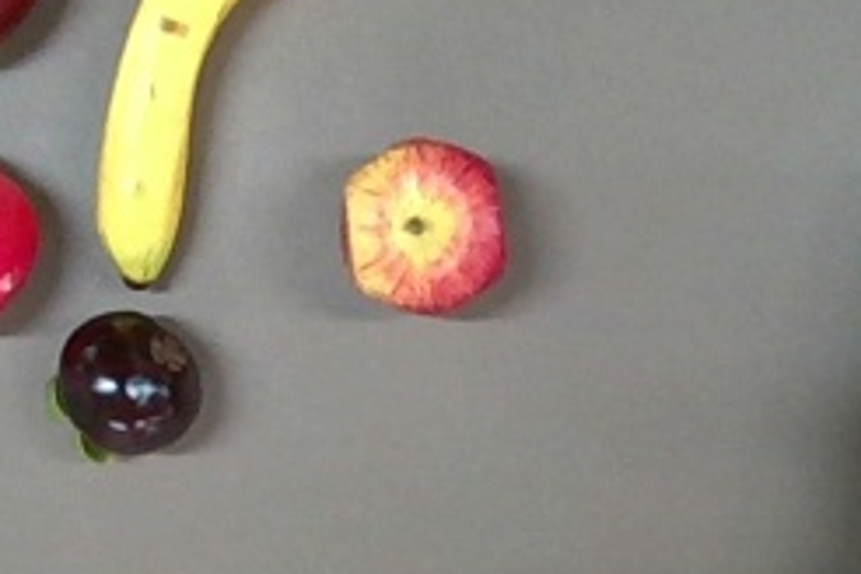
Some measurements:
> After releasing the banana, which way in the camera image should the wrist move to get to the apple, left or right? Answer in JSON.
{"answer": "right"}
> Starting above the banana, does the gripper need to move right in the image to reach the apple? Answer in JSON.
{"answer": "yes"}
